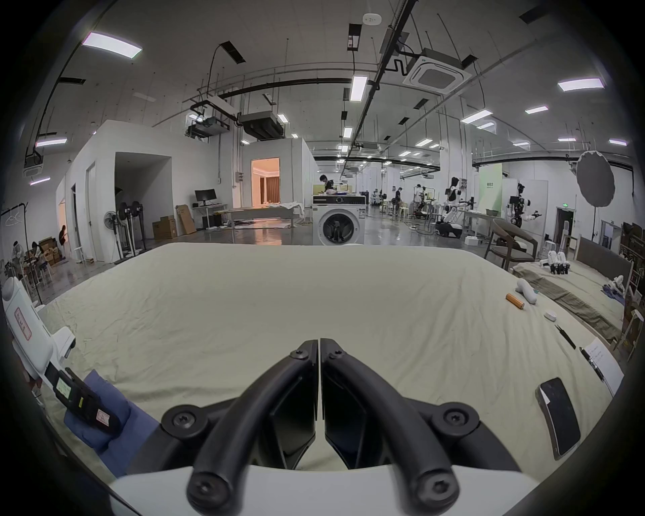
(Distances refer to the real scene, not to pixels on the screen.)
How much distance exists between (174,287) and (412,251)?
3.405 feet

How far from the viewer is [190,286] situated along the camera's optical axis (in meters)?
0.52

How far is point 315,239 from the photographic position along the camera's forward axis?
217.5 centimetres

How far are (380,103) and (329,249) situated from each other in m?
8.62

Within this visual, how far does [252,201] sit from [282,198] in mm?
1209

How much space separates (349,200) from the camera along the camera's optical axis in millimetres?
2013

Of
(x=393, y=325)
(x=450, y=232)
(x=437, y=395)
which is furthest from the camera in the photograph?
(x=450, y=232)

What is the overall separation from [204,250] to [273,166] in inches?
270.15

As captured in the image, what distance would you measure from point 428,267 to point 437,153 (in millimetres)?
9118

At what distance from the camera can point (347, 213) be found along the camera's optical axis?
205.3 centimetres

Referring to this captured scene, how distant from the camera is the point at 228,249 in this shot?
3.114 ft

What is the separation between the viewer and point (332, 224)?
2198 millimetres

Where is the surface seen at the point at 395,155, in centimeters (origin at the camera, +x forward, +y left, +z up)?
(713.4, -315.3, 445.7)

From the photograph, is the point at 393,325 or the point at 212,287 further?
the point at 212,287

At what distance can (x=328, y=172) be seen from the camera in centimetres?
747.9

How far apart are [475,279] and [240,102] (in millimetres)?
7764

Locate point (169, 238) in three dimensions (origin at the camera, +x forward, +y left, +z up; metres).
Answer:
(4.234, 4.332, 0.569)

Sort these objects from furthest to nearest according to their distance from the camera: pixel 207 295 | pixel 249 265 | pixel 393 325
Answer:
pixel 249 265 > pixel 207 295 > pixel 393 325

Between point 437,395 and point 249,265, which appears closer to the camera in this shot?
point 437,395

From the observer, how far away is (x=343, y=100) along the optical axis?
20.678 ft

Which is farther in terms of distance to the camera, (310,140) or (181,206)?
(310,140)

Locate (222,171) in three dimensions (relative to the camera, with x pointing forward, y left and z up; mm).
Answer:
(5741, 3550, 3091)

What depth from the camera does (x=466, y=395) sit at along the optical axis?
0.597 feet
